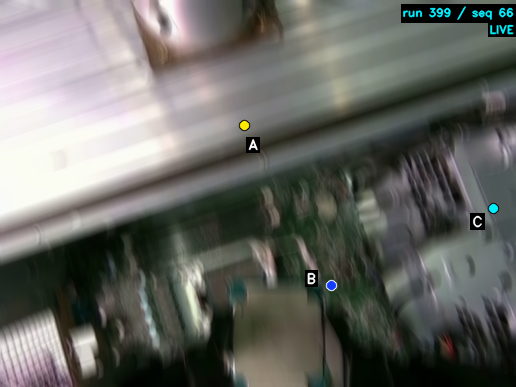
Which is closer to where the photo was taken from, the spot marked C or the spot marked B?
The spot marked C.
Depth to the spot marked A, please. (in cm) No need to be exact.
About 36 cm.
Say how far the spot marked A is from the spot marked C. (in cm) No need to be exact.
About 25 cm.
